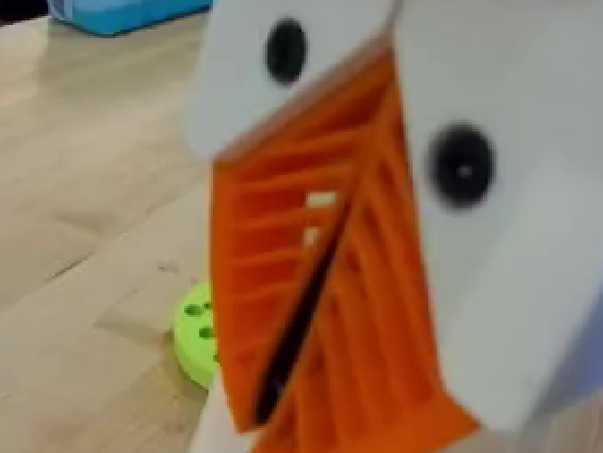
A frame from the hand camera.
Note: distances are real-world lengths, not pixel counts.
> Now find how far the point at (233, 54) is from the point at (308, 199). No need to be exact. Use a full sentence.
The real-world distance between the point at (308, 199) and the point at (233, 54) is approximately 3 centimeters.
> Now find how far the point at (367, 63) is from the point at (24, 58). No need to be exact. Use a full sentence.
The real-world distance between the point at (24, 58) and the point at (367, 63) is approximately 61 centimeters.
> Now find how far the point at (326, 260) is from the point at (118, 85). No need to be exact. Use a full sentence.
The real-world distance between the point at (118, 85) and the point at (326, 260) is approximately 55 centimeters.
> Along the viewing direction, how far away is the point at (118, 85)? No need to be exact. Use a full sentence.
The picture puts the point at (118, 85) at a depth of 63 centimeters.
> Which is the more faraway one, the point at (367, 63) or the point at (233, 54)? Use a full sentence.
Between the point at (367, 63) and the point at (233, 54), the greater distance from the camera belongs to the point at (233, 54).
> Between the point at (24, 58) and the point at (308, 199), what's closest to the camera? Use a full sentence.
Of the point at (24, 58) and the point at (308, 199), the camera is closer to the point at (308, 199).
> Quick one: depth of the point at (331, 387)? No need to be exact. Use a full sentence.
The distance from the camera to the point at (331, 387) is 12 centimeters.
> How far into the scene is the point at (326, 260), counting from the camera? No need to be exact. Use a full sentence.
The point at (326, 260) appears at a camera distance of 12 centimeters.
